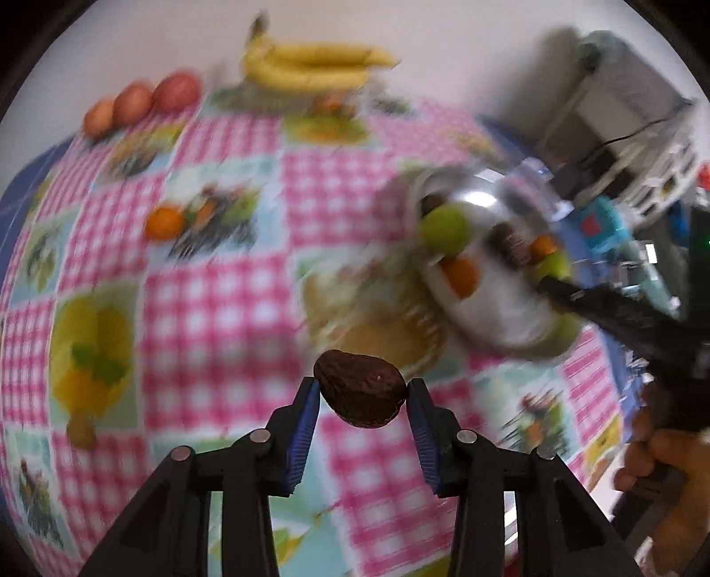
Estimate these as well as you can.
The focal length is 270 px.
The distance between the camera and the surface at (304, 105) comes out to 0.266 meters.
Measured point to point, the surface at (262, 241) and the surface at (467, 228) are 0.158 meters apart.
Looking through the camera, the surface at (262, 241) is about 0.202 meters away.
The 3D distance between the surface at (304, 105) and the surface at (199, 254) comes to 0.236 meters.
In this photo, of the surface at (205, 427) and the surface at (467, 228), the more distant one is the surface at (467, 228).
From the viewpoint of this photo, the surface at (199, 254) is 0.186 meters away.
